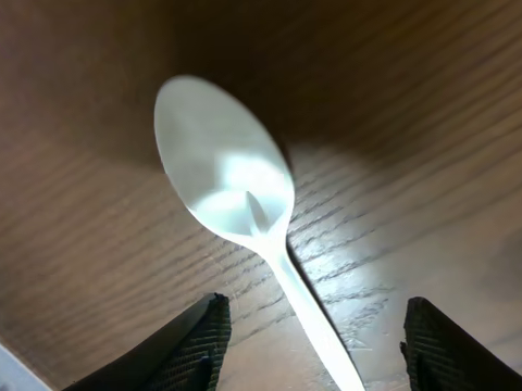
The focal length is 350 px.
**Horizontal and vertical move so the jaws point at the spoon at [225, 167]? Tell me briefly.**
3.0 cm to the left and 3.0 cm up.

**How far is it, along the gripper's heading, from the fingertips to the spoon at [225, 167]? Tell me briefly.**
3.9 cm.

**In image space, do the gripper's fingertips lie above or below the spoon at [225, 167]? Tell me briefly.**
In the image, the gripper's fingertips are below the spoon at [225, 167].

